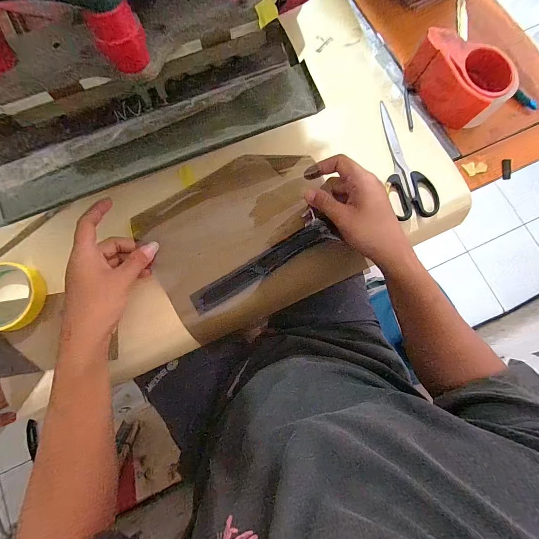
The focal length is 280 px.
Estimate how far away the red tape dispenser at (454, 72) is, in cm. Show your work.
Opposite edges: (420, 43), (511, 97)
Physical span ≈ 15.3 cm
Span in pixels = √((511 − 420)² + (97 − 43)²) = 106 px
Distance from the camera = focal length × physical span ÷ span in pixels = 280 × 15.3 ÷ 106 = 40.4 cm
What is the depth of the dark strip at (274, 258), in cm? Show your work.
Opposite edges: (191, 301), (333, 226)
Physical span ≈ 21.5 cm
Span in pixels = √((333 − 191)² + (301 − 226)²) = 161 px
Distance from the camera = focal length × physical span ÷ span in pixels = 280 × 21.5 ÷ 161 = 37.4 cm
